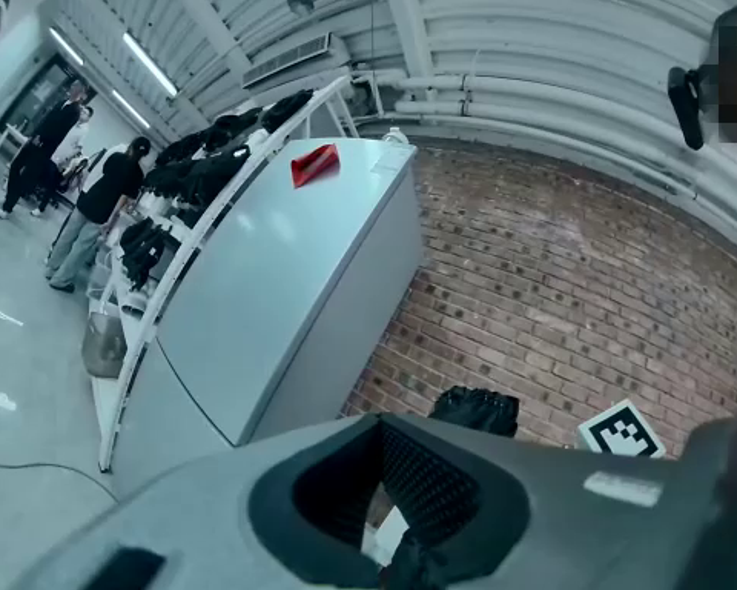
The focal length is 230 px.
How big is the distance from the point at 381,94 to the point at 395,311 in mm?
1710

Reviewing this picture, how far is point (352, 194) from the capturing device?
21.88 inches

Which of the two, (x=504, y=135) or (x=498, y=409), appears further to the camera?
(x=504, y=135)

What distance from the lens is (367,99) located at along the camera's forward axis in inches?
65.79

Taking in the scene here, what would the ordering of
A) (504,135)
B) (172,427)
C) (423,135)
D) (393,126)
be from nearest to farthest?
(172,427) < (504,135) < (423,135) < (393,126)

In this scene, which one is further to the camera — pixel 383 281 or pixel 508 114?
pixel 508 114

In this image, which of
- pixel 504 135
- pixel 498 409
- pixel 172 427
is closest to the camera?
pixel 498 409

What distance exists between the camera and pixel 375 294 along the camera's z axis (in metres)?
0.742

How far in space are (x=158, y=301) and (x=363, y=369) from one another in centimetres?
83.8

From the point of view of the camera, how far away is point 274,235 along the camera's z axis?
58.0 centimetres

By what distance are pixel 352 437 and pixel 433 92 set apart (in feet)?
6.143

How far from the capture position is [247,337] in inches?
18.93

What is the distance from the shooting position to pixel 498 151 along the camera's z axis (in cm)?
128.7

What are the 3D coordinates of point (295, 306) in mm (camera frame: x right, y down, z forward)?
(-153, 24, 476)

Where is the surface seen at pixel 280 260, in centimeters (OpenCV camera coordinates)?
(-21.3, -8.4, 53.9)

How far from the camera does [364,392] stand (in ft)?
3.157

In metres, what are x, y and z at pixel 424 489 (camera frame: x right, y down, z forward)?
(0.022, 0.076, 0.073)

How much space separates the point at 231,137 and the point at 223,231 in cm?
80.5

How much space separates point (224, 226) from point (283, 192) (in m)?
0.237

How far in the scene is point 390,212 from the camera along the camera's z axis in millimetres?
608

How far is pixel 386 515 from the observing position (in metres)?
0.708

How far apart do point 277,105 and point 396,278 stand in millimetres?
921

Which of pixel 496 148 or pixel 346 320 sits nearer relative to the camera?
pixel 346 320
